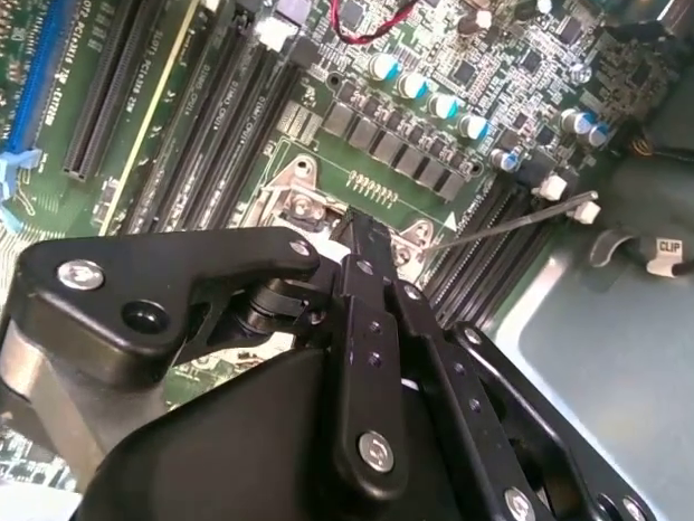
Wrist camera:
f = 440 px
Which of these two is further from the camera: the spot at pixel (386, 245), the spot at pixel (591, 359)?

the spot at pixel (591, 359)

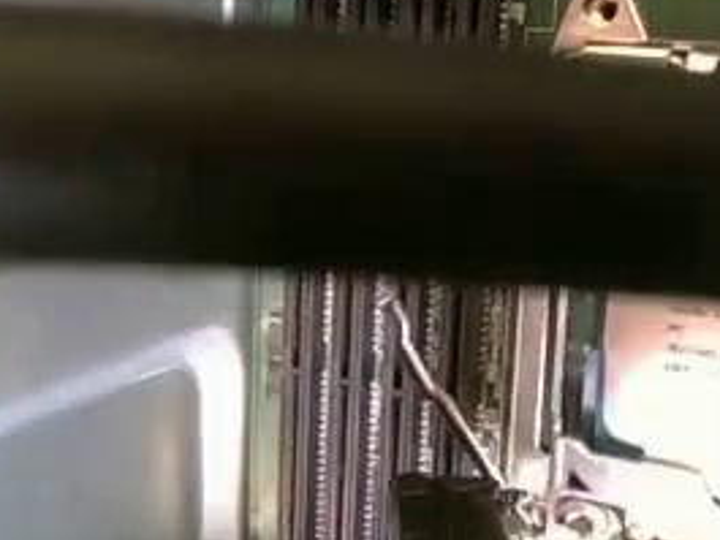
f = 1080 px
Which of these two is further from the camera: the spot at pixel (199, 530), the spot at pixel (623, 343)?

the spot at pixel (199, 530)

